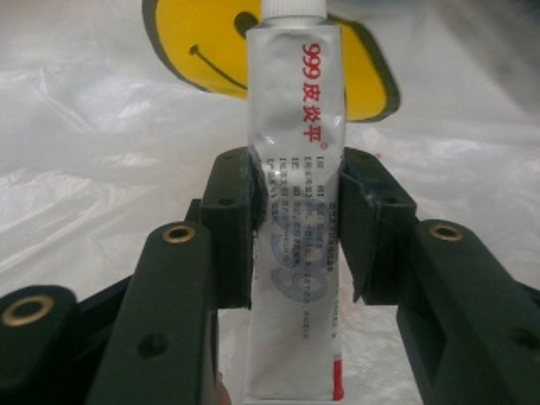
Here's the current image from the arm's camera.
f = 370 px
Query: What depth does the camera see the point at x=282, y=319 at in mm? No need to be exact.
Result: Around 103 millimetres
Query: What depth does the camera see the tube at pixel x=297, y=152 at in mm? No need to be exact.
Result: Around 91 millimetres
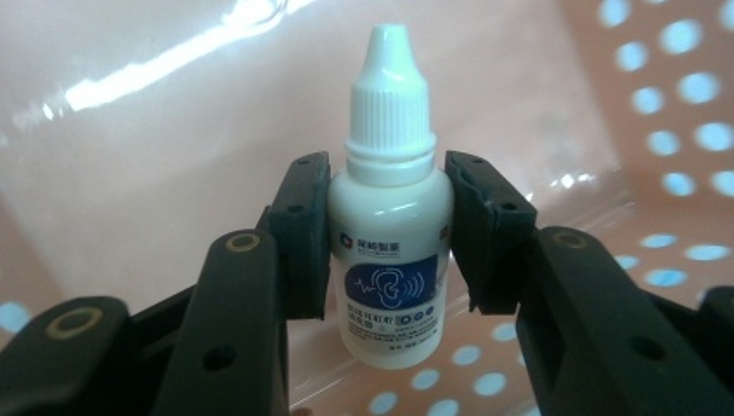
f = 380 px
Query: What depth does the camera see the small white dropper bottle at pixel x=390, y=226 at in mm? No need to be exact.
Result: Around 91 millimetres
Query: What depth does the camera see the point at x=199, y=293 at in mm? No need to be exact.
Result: Around 64 millimetres
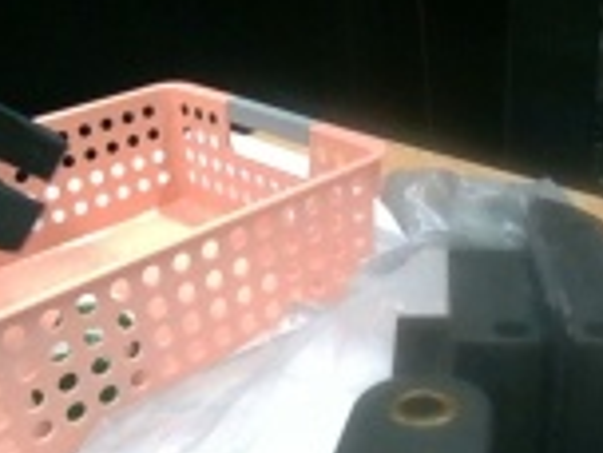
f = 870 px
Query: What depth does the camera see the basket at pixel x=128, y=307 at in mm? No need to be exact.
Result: Around 378 millimetres
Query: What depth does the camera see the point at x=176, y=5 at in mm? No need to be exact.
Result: Around 1380 millimetres
